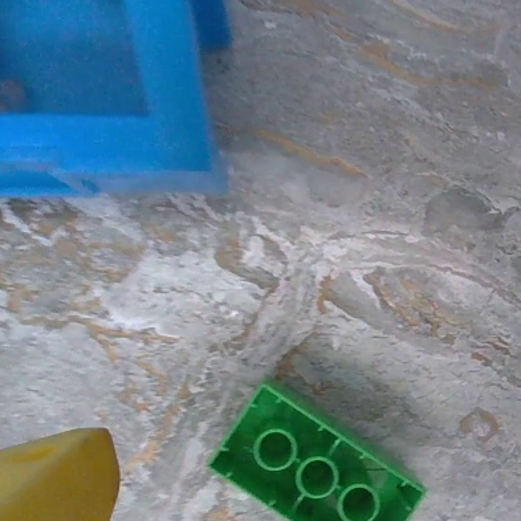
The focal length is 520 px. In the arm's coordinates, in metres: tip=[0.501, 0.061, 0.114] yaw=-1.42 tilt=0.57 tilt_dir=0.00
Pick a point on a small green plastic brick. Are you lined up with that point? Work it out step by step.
Small green plastic brick: at (317, 491)
Spot straight below the gripper: (318, 386)
Gap right in the picture ≈ -0.002 m
Gap up in the picture ≈ -0.031 m
Picture right, in the arm's axes = (cos(yaw), sin(yaw)) = (cos(-1.42), sin(-1.42)) = (0.150, -0.989)
Picture up, in the arm's axes = (-sin(yaw), cos(yaw)) = (0.989, 0.150)
Move = gap right × picture right + gap up × picture up = -0.002 × (0.150, -0.989) + (-0.031) × (0.989, 0.150) = (-0.031, -0.003) m
Goal = tip + move = (0.501, 0.061) + (-0.031, -0.003) = (0.470, 0.058) m
Distance to move = √((-0.031)² + (-0.003)²) = 0.031 m
Lined up (within 0.02 m)? 0.031 ≥ 0.02, so no
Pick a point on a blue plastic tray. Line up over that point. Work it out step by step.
Blue plastic tray: at (45, 155)
Spot straight below the gripper: (318, 386)
Gap right in the picture ≈ -0.071 m
Gap up in the picture ≈ 0.066 m
Picture right, in the arm's axes = (cos(yaw), sin(yaw)) = (cos(-1.42), sin(-1.42)) = (0.150, -0.989)
Picture up, in the arm's axes = (-sin(yaw), cos(yaw)) = (0.989, 0.150)
Move = gap right × picture right + gap up × picture up = -0.071 × (0.150, -0.989) + 0.066 × (0.989, 0.150) = (0.055, 0.080) m
Goal = tip + move = (0.501, 0.061) + (0.055, 0.080) = (0.556, 0.141) m
Distance to move = √(0.055² + 0.080²) = 0.097 m
Lined up to begin with (within 0.02 m)? 0.097 ≥ 0.02, so no
